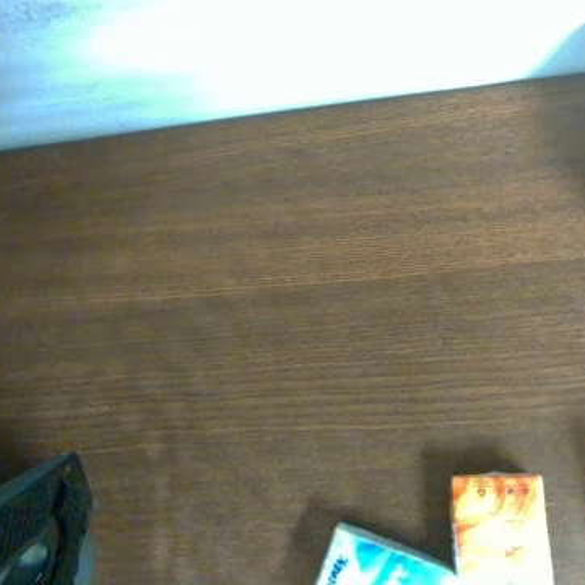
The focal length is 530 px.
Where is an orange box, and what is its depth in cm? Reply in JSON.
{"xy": [502, 546], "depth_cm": 29.9}
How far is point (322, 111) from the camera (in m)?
0.43
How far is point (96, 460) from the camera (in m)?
0.37
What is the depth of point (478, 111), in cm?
41.0
